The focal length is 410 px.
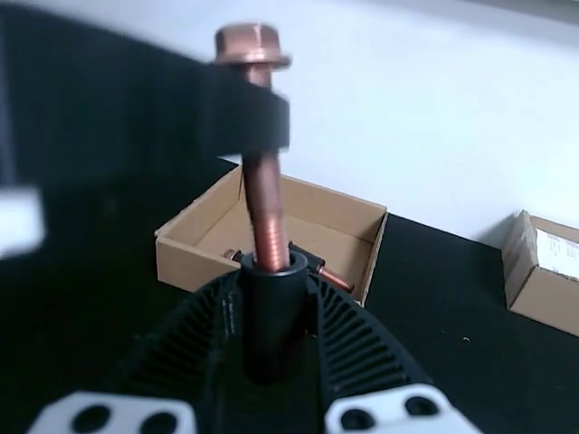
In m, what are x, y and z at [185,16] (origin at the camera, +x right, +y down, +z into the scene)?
(-0.103, -0.203, 0.430)

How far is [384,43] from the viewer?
0.383 m

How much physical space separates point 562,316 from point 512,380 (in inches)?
3.36

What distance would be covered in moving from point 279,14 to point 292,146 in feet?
0.430

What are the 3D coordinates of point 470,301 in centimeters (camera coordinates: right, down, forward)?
(16.0, 7.8, 35.5)

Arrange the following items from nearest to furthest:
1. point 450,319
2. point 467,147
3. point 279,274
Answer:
1. point 279,274
2. point 450,319
3. point 467,147

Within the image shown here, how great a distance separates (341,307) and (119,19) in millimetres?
460

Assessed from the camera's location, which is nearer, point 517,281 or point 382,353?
point 382,353

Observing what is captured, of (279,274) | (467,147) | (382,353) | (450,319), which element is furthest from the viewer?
(467,147)

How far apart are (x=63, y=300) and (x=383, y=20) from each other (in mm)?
349

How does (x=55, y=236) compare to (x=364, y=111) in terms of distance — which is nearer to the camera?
(x=55, y=236)

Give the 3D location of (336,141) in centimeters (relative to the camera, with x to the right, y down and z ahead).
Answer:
(5.4, -7.4, 43.7)

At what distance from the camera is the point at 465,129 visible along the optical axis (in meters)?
0.392

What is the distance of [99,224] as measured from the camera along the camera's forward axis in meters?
0.363

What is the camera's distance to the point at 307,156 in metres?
0.455

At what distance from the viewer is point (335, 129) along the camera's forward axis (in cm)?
43.2

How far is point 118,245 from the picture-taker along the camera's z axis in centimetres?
34.2

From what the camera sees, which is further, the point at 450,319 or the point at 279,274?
the point at 450,319

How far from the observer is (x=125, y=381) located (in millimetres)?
83

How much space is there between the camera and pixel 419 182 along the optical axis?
42.7 centimetres

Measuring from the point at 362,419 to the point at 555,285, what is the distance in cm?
31.6

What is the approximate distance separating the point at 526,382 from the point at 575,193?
19.5 centimetres

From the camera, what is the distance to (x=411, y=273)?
0.376 metres
